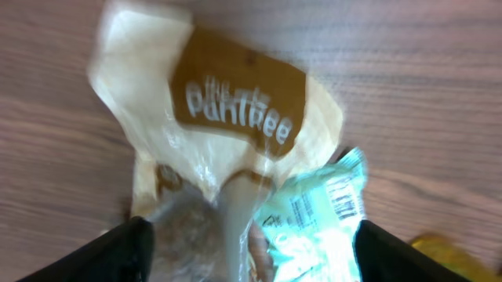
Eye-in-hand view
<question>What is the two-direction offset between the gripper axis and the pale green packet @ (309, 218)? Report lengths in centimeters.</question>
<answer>right by 3.6 centimeters / down by 3.9 centimeters</answer>
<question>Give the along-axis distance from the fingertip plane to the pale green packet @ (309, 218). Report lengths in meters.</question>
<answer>0.049 meters</answer>
